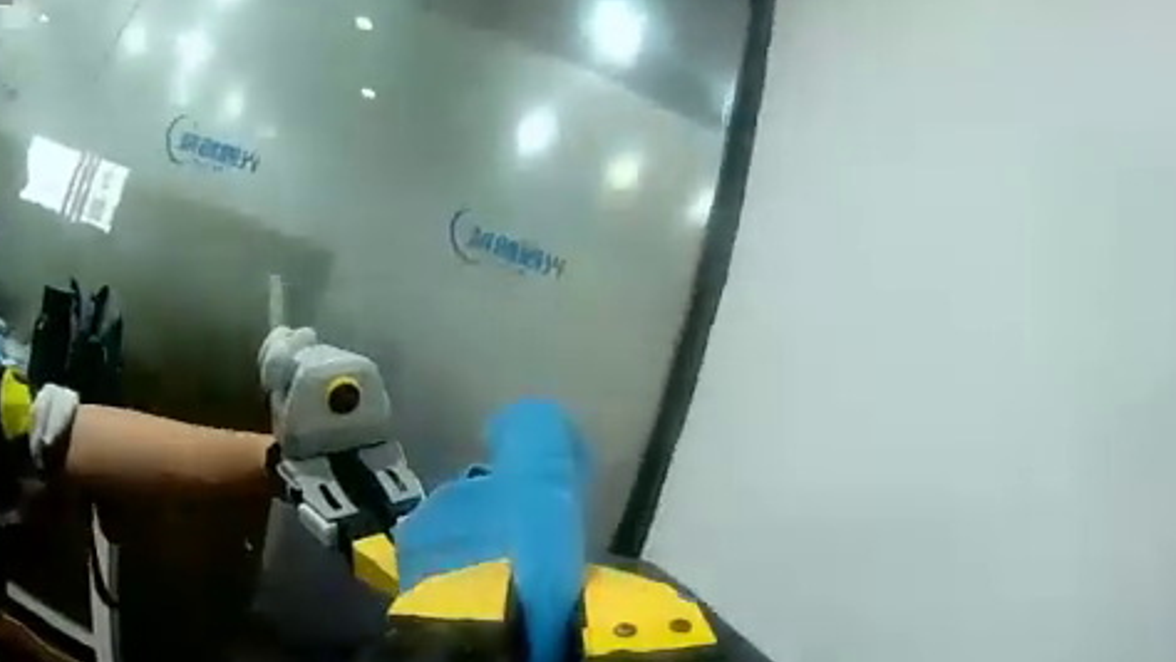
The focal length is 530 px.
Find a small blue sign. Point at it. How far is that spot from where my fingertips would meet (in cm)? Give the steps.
Where the fingertips would meet: at (597, 537), depth ≈ 12.8 cm
Small blue sign: at (477, 244), depth ≈ 101.6 cm
Forward = object depth - fingertip depth = 101.6 - 12.8 = 88.8 cm
Right of the fingertips ≈ -16.1 cm
Down from the fingertips ≈ -21.3 cm
Straight-line distance = sqrt(forward^2 + right^2 + down^2) = sqrt(88.8^2 + (-16.1)^2 + (-21.3)^2) = 92.7 cm
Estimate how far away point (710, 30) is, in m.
1.161
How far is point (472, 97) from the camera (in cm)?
100.1
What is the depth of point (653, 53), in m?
1.115
